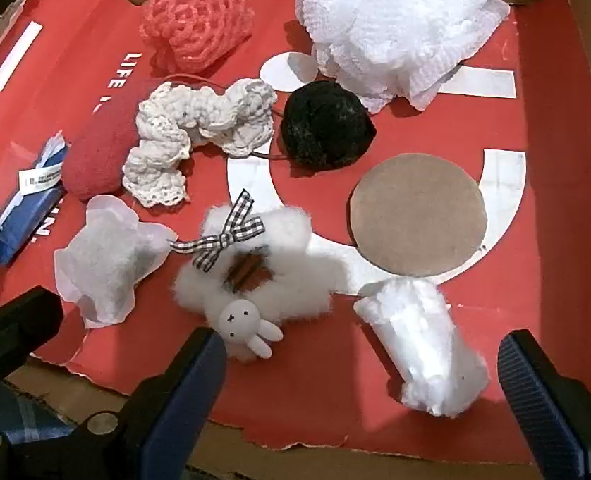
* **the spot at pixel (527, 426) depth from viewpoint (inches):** 3.3
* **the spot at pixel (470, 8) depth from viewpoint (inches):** 6.2
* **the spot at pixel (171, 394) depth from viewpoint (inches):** 3.4
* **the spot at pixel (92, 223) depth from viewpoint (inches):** 7.1
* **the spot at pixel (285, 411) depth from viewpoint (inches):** 5.9
